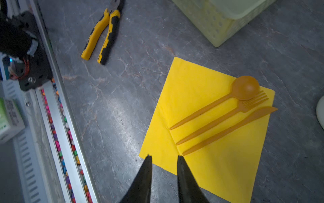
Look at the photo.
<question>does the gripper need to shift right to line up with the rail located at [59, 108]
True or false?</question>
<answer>False.</answer>
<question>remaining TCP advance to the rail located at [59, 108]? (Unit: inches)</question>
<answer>~6.0 in.</answer>
